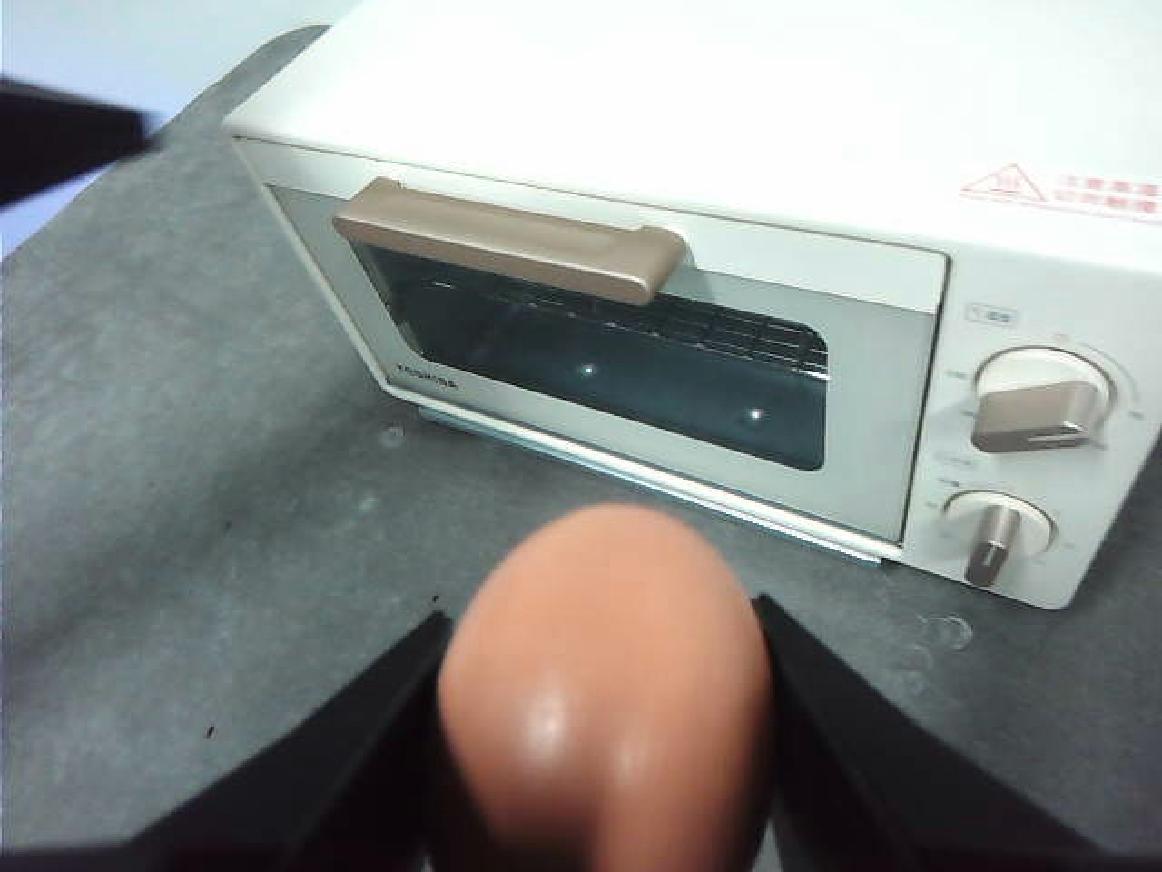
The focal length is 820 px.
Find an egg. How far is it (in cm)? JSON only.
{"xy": [607, 698], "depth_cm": 8.4}
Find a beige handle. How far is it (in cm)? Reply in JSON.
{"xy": [620, 264], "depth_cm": 26.1}
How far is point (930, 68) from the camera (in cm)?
27.2
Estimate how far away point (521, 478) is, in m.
0.456
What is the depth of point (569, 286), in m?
0.275
